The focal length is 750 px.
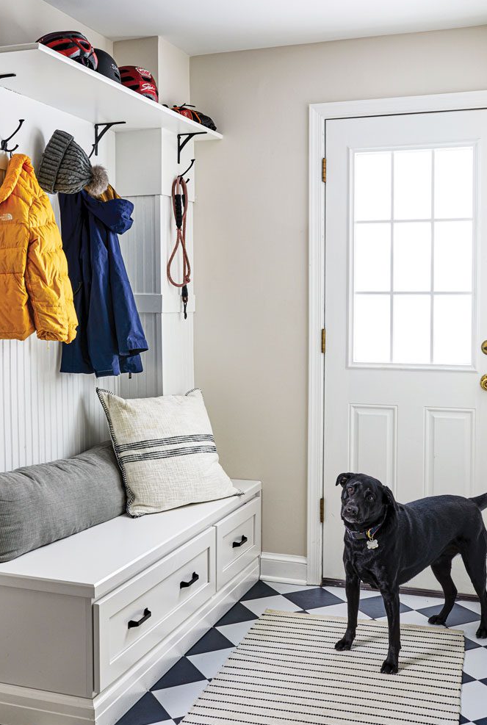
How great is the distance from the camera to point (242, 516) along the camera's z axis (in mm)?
3306

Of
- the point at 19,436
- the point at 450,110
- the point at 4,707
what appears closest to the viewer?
the point at 4,707

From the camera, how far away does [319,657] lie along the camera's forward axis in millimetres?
2769

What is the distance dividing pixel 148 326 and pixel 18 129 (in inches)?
42.8

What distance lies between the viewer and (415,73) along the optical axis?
329 centimetres

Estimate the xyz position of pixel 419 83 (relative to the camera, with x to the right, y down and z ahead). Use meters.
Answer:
(0.78, -1.23, 3.28)

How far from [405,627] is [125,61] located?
8.96ft

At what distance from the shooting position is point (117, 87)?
8.66ft

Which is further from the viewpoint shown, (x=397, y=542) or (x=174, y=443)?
(x=174, y=443)

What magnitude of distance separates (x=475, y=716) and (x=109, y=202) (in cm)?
220

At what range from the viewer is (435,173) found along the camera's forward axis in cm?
330

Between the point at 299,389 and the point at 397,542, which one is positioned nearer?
the point at 397,542

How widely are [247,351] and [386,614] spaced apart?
137 cm

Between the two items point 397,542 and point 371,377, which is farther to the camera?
point 371,377

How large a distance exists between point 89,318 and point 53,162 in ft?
1.98

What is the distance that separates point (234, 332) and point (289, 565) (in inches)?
45.2

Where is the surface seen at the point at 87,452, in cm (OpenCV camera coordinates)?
(-63, 36, 302)

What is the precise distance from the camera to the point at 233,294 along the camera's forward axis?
3628 mm

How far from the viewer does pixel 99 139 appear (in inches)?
125

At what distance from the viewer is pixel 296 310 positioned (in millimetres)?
3522

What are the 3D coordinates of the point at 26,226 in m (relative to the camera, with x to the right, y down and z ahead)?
(-0.71, -0.45, 2.44)

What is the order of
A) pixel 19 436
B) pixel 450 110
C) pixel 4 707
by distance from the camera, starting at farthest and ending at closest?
pixel 450 110 → pixel 19 436 → pixel 4 707

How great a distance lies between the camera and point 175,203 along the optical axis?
3.43 m
